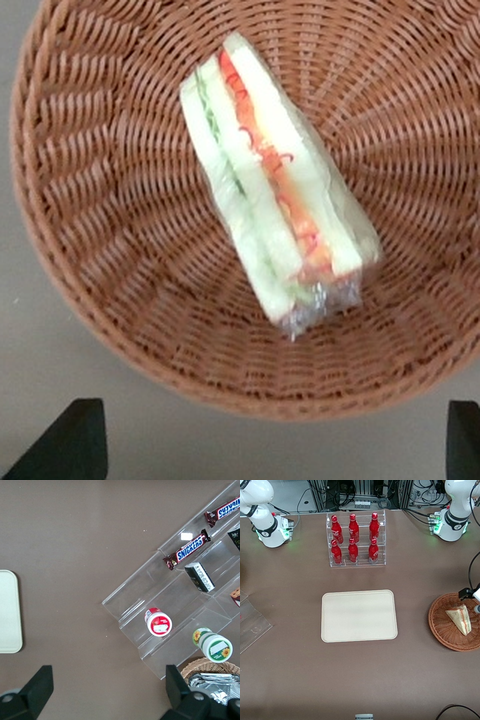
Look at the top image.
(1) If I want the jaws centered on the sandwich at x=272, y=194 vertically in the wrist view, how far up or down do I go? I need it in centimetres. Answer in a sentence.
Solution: Go 5.0 cm up.
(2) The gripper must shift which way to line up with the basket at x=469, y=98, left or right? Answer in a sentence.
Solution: Pretty sure it's right.
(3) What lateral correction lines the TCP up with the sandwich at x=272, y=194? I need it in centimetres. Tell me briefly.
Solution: Around 1.0 cm left.
